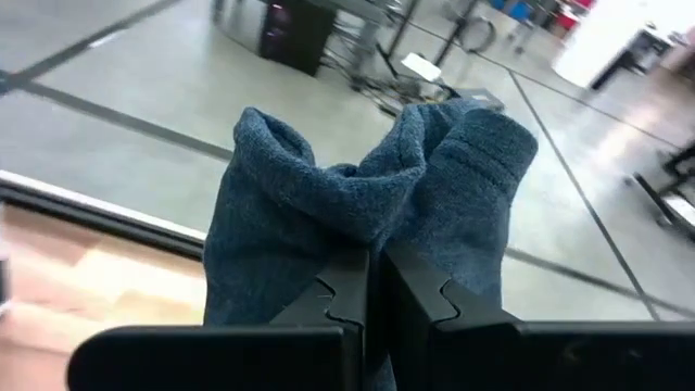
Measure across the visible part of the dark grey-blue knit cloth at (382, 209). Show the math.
Physical size ~ 10.6 cm
Edge pixels: (213, 217), (510, 204)
Apparent size = sqrt((510 - 213)**2 + (217 - 204)**2) = 297 px
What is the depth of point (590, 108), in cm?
418.7
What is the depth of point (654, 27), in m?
3.894
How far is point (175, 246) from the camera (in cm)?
42.7
